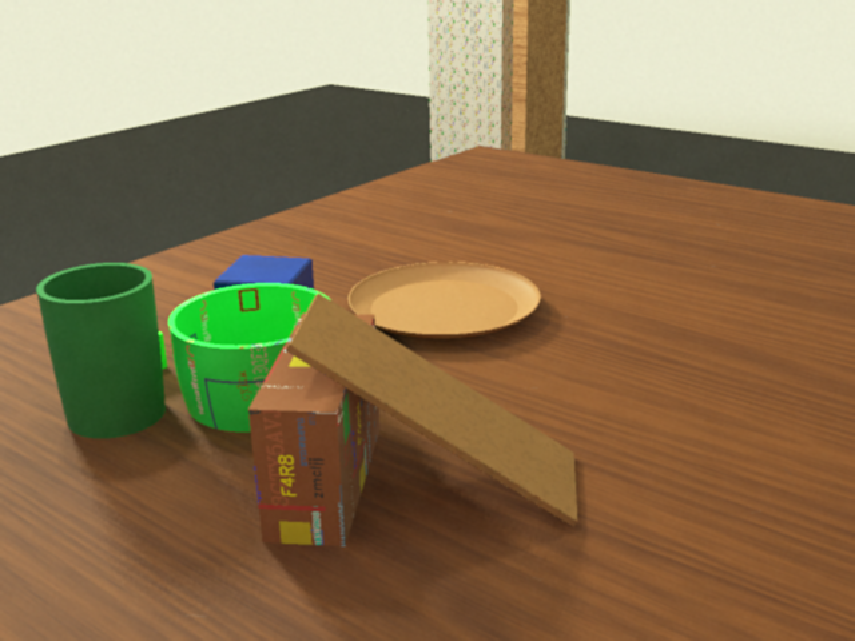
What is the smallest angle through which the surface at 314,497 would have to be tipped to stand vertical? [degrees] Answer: About 0 degrees
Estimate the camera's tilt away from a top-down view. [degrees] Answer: About 67 degrees
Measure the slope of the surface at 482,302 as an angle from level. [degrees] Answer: About 0 degrees
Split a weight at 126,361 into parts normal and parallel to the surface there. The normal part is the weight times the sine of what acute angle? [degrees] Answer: About 2 degrees
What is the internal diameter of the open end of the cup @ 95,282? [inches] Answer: About 2.3 inches
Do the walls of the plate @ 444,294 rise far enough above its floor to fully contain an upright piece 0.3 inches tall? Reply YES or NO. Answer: YES
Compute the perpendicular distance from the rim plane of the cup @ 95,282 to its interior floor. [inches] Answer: About 3.3 inches
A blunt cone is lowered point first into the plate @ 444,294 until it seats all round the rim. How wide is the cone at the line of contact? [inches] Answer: About 5.7 inches
